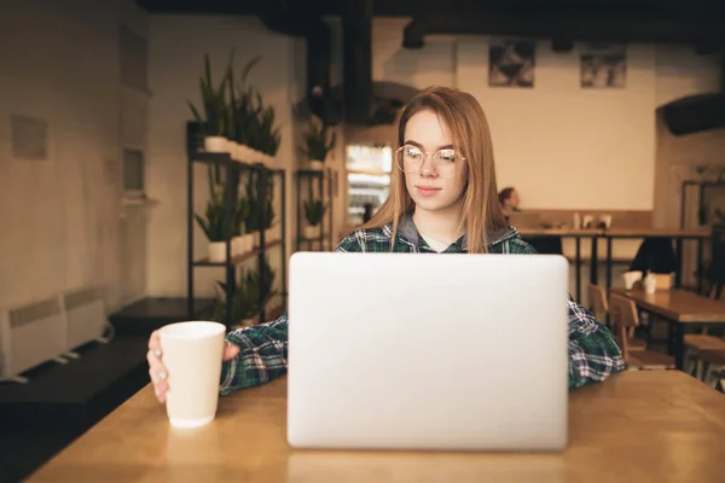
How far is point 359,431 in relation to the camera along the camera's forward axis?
77cm

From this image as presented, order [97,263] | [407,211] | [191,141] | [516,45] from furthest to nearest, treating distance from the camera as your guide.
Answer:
1. [516,45]
2. [191,141]
3. [97,263]
4. [407,211]

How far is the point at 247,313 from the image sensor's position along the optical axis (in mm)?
4516

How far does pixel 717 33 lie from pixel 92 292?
6.21m

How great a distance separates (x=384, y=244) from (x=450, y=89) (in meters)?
0.40

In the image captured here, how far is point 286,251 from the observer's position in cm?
599

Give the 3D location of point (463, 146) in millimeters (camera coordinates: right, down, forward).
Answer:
(211, -198, 1249)

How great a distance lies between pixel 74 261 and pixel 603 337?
158 inches

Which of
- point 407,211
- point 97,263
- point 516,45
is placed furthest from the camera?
point 516,45

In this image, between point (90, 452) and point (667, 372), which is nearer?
point (90, 452)

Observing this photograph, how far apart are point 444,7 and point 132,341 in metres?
4.29

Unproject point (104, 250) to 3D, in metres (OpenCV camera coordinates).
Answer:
(-2.05, 0.07, 4.74)

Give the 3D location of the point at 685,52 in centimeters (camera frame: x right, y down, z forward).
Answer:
(411, -240, 760)

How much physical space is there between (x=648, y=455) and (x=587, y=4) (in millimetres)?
5915

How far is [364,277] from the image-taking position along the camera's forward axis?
76cm

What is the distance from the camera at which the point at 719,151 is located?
8289 mm

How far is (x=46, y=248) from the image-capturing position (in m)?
3.87

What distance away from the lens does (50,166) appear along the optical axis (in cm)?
391

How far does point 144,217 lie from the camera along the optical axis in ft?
18.5

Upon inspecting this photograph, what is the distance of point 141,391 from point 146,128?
16.6 feet

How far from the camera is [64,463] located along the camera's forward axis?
0.75m

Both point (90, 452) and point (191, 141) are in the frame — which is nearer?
point (90, 452)

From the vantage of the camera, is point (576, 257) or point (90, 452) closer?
point (90, 452)
